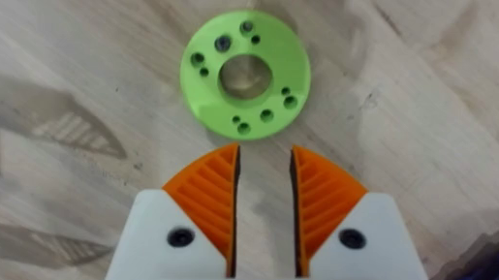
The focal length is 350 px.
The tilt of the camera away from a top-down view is 26 degrees.
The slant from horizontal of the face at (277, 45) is 3 degrees.
